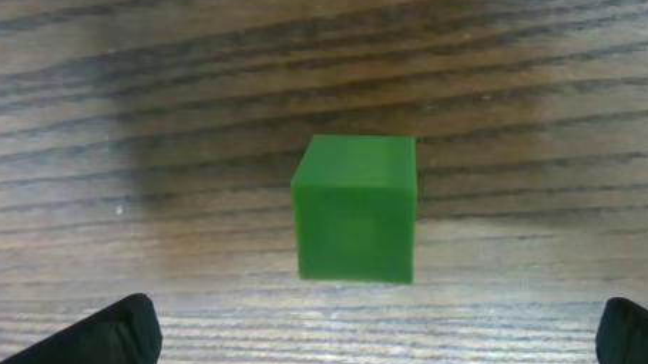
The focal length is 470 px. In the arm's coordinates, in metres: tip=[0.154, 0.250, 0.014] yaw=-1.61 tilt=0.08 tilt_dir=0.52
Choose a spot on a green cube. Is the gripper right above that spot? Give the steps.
Green cube: pixel (355, 208)
Where the gripper would land: (382, 299)
Gap right in the image ≈ -0.006 m
Gap up in the image ≈ 0.023 m
Image right, in the arm's axes = (cos(yaw), sin(yaw)) = (cos(-1.61), sin(-1.61)) = (-0.039, -0.999)
Image up, in the arm's axes = (-sin(yaw), cos(yaw)) = (0.999, -0.039)
Move = gap right × image right + gap up × image up = -0.006 × (-0.039, -0.999) + 0.023 × (0.999, -0.039) = (0.023, 0.005) m
New position = tip + move = (0.154, 0.250) + (0.023, 0.005) = (0.177, 0.255) m
Distance to move = √(0.023² + 0.005²) = 0.024 m
Lined up (within 0.02 m)? 0.024 ≥ 0.02, so no
